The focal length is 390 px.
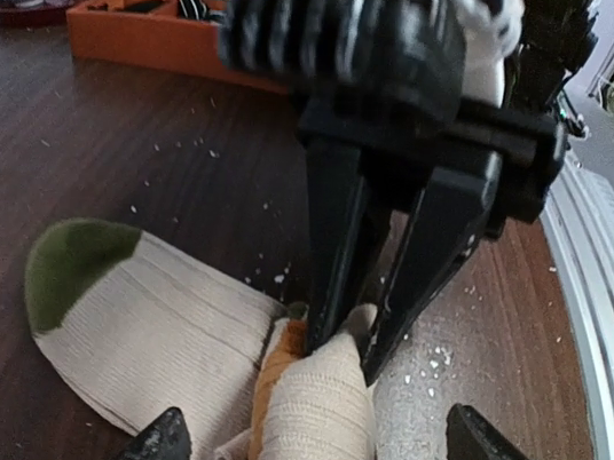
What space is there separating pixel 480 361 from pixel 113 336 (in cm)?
17.3

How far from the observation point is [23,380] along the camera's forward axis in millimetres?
127

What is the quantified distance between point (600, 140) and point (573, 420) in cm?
43.2

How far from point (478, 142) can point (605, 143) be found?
476 mm

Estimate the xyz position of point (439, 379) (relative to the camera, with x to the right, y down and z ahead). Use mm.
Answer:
(62, 71, 165)

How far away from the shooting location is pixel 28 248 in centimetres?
16.9

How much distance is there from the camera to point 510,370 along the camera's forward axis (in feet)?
0.567

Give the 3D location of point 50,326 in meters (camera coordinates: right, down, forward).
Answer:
(-0.108, 0.040, 0.134)

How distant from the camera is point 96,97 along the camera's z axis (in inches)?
10.49

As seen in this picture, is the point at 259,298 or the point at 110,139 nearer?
the point at 259,298

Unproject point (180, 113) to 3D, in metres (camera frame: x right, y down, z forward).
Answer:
(-0.094, -0.086, 0.266)

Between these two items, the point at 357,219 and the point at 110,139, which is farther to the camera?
the point at 110,139

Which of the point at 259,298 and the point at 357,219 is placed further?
the point at 259,298

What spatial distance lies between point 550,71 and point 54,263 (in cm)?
48.0

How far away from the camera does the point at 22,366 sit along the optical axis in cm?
13.0

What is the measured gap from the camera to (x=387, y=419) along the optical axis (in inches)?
5.86

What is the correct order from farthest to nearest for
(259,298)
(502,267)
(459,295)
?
(502,267) > (459,295) > (259,298)

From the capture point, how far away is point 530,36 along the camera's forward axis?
344 mm

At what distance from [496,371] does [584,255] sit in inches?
5.91

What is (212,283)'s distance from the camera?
16.7 cm

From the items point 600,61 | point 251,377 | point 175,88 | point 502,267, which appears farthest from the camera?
point 600,61

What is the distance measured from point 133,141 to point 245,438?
0.201 meters

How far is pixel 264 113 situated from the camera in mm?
283
